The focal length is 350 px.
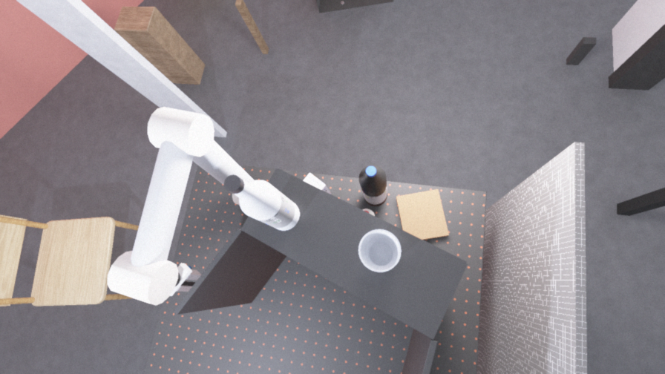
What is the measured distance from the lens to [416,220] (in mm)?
1270

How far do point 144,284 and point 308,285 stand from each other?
0.622m

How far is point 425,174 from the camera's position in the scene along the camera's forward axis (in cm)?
209.4

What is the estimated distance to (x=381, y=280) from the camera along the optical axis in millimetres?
797

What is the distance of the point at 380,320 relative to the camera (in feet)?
4.012

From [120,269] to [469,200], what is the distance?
3.624 feet

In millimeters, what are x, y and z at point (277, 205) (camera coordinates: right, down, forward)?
(-111, 38, 710)

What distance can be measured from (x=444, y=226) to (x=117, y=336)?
2089 mm

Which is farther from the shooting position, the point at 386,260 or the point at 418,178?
the point at 418,178

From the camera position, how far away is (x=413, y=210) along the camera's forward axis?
1.281m

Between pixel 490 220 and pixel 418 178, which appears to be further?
pixel 418 178

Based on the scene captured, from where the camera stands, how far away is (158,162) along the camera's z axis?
0.828 metres

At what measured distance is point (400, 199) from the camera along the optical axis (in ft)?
4.262

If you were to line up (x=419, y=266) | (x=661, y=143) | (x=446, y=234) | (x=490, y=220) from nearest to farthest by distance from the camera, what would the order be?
1. (x=419, y=266)
2. (x=446, y=234)
3. (x=490, y=220)
4. (x=661, y=143)

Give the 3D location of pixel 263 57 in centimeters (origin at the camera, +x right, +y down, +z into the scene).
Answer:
(-49.1, -92.6, 250.2)

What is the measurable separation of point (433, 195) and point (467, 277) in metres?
0.308

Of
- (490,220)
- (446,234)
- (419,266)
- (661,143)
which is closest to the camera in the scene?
(419,266)

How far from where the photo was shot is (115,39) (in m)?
1.430

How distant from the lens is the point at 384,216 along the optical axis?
1314 millimetres

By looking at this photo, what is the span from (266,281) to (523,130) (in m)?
1.712

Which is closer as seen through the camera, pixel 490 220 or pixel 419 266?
pixel 419 266

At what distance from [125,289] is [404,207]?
89.8 centimetres

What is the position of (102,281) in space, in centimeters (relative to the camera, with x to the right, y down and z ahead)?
(-115.2, 47.5, 175.5)
